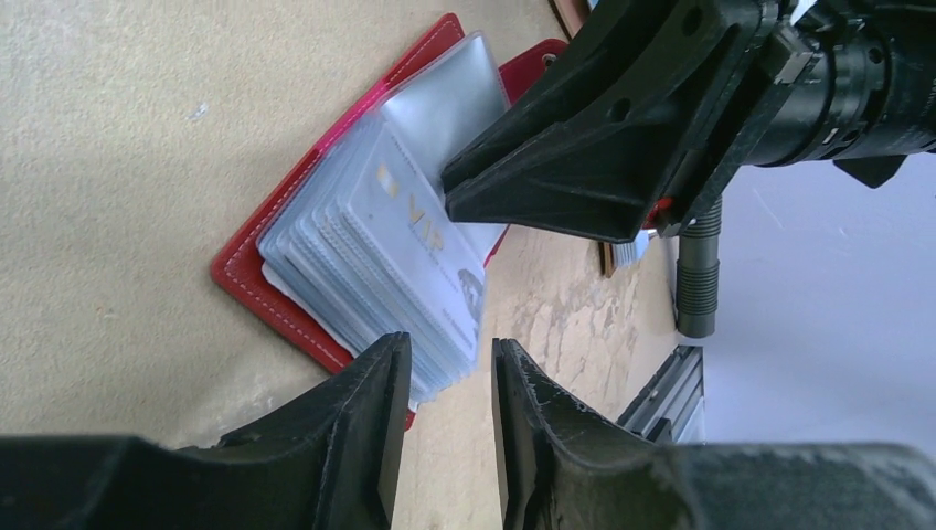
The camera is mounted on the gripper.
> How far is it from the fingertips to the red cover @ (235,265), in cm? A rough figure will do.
7cm
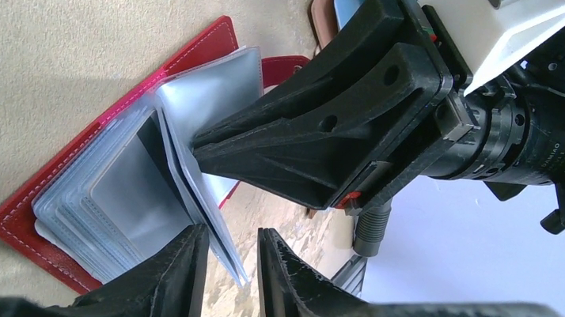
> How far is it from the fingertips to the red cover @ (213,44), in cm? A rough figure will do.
11cm
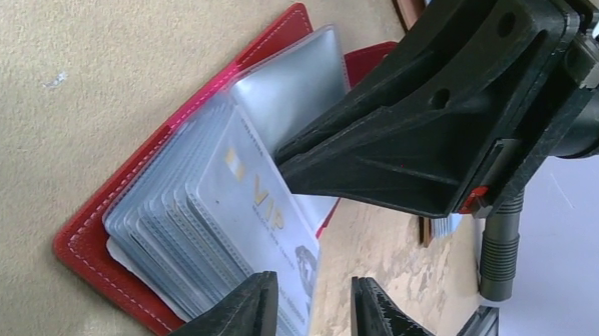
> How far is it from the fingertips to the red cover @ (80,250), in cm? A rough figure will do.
7cm
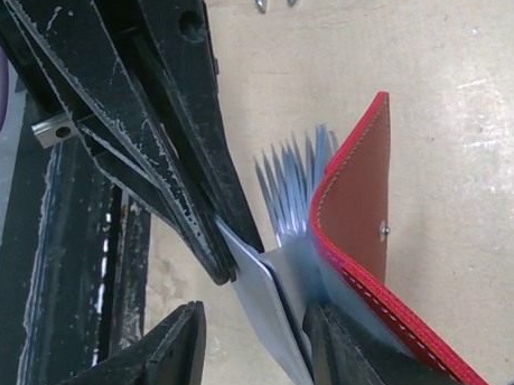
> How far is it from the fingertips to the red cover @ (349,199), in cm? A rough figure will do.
5cm
